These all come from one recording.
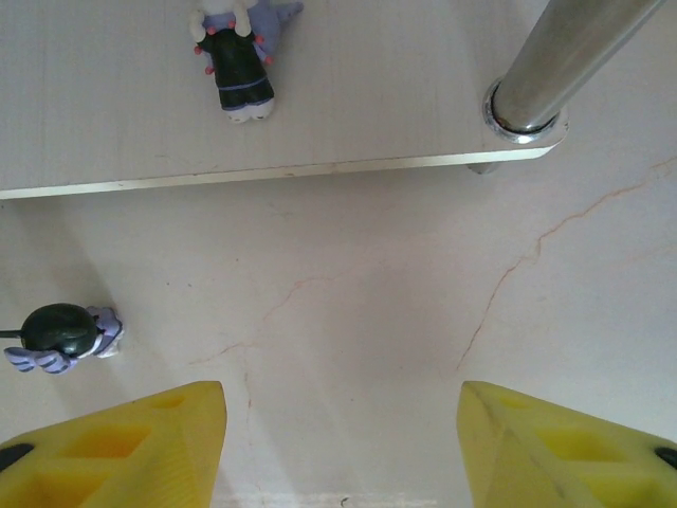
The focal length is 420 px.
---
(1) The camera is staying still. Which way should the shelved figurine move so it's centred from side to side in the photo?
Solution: right
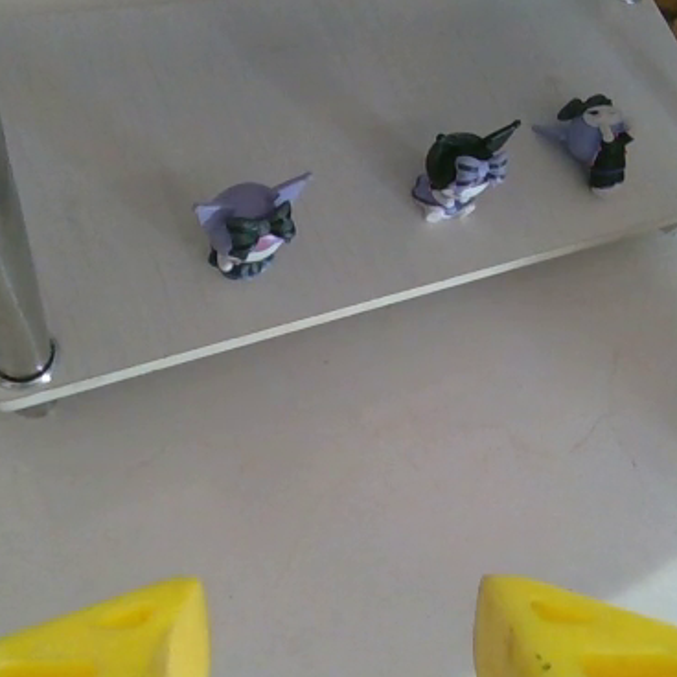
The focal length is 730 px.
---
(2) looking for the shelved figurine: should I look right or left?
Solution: right
